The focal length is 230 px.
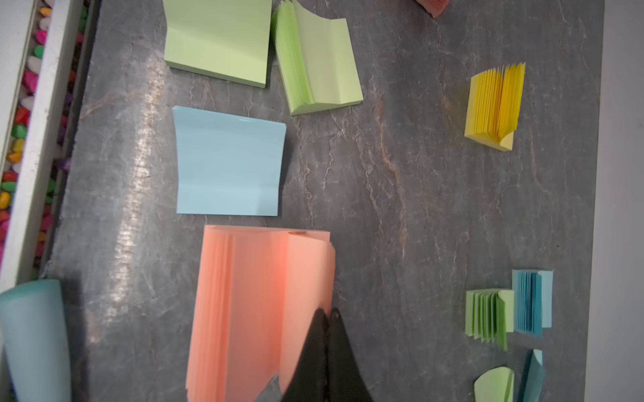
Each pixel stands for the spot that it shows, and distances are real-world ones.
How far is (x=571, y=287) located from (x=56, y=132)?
0.658 meters

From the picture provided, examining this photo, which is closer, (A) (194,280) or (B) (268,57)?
(A) (194,280)

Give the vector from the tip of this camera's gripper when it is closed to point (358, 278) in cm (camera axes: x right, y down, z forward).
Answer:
(3.6, 3.1, 14.3)

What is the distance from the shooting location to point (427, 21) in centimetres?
27.0

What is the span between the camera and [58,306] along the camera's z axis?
0.523 ft

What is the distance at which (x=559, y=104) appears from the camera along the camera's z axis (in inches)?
14.13

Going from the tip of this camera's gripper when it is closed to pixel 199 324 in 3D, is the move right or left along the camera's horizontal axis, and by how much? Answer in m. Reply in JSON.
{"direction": "left", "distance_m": 0.046}

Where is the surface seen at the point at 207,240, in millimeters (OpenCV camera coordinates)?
(-45, 16, 87)

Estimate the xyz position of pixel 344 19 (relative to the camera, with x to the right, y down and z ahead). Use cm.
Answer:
(2.1, -16.4, 22.5)

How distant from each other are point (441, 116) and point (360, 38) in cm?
13.0

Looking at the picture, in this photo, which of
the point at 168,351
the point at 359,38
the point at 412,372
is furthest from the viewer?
the point at 412,372

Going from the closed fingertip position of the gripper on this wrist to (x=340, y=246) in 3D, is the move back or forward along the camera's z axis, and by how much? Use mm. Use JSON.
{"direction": "forward", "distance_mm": 137}

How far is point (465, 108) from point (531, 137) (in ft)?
0.447

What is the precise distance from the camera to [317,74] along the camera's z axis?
206 millimetres

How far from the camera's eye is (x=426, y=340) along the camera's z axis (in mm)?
267

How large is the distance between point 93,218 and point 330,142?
199 millimetres

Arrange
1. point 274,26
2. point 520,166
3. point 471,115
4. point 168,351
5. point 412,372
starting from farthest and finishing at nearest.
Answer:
point 520,166, point 471,115, point 412,372, point 274,26, point 168,351

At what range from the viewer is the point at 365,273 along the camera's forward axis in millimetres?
241

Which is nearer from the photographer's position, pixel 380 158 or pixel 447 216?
pixel 380 158

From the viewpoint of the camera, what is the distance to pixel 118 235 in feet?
0.561

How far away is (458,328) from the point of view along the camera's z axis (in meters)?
0.284

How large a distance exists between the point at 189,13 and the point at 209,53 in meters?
0.029

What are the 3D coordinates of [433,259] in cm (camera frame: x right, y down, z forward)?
(13.1, 7.1, 27.1)

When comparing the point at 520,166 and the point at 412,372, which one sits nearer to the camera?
the point at 412,372

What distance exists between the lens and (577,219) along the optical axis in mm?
375

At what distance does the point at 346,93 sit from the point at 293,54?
0.199 feet

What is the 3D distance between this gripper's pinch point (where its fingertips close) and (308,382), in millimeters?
36
